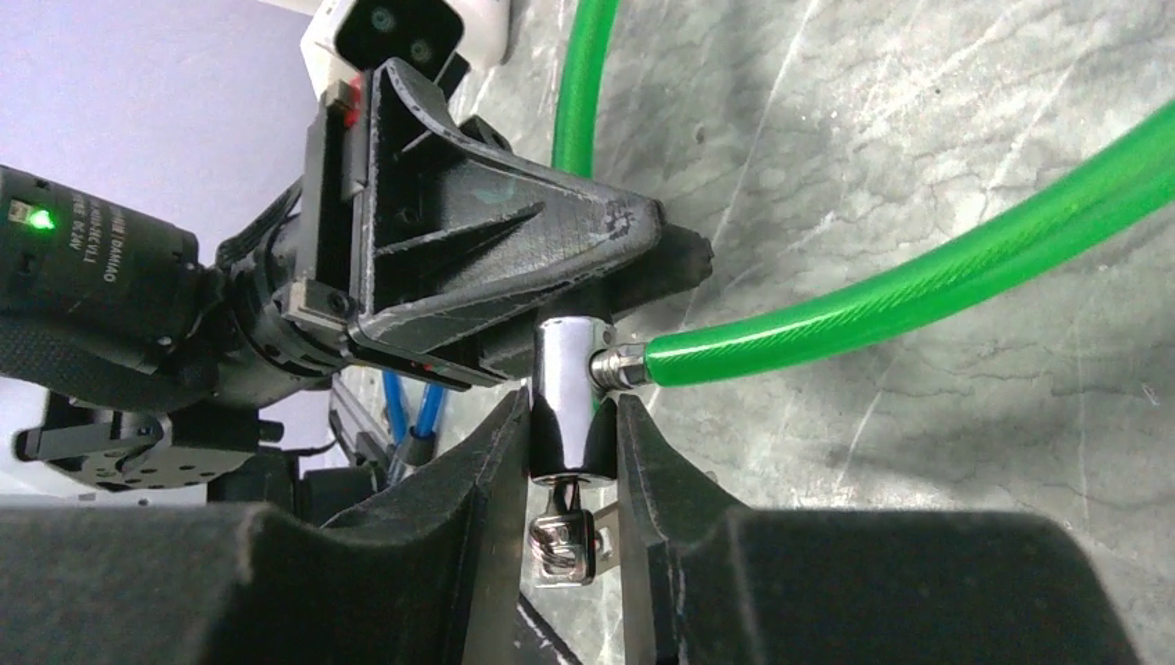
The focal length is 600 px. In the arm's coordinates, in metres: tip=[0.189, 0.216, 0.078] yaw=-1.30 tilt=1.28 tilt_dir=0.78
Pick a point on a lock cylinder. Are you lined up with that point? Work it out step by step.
Lock cylinder: at (561, 363)
Where the gripper would land, going straight down: (764, 404)
Gap right in the picture ≈ 0.008 m, ignoring height (the point only appears left of the landing spot because of the viewpoint)
Gap up in the picture ≈ 0.009 m
Picture right, in the arm's axes = (cos(yaw), sin(yaw)) = (cos(-1.30), sin(-1.30)) = (0.267, -0.964)
Picture up, in the arm's axes = (-sin(yaw), cos(yaw)) = (0.964, 0.267)
Move = gap right × picture right + gap up × picture up = 0.008 × (0.267, -0.964) + 0.009 × (0.964, 0.267) = (0.011, -0.005) m
Goal = tip + move = (0.189, 0.216) + (0.011, -0.005) = (0.200, 0.211) m
Length of the move = √(0.011² + (-0.005)²) = 0.012 m
Lined up (within 0.02 m)? 0.012 < 0.02, so yes
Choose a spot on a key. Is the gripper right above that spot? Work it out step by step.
Key: at (561, 545)
Where the gripper would land, going straight down: (764, 404)
Gap right in the picture ≈ 0.016 m, ignoring height (the point only appears left of the landing spot because of the viewpoint)
Gap up in the picture ≈ -0.029 m
Picture right, in the arm's axes = (cos(yaw), sin(yaw)) = (cos(-1.30), sin(-1.30)) = (0.267, -0.964)
Picture up, in the arm's axes = (-sin(yaw), cos(yaw)) = (0.964, 0.267)
Move = gap right × picture right + gap up × picture up = 0.016 × (0.267, -0.964) + (-0.029) × (0.964, 0.267) = (-0.024, -0.023) m
Goal = tip + move = (0.189, 0.216) + (-0.024, -0.023) = (0.165, 0.193) m
Length of the move = √((-0.024)² + (-0.023)²) = 0.033 m
Lined up (within 0.02 m)? 0.033 ≥ 0.02, so no
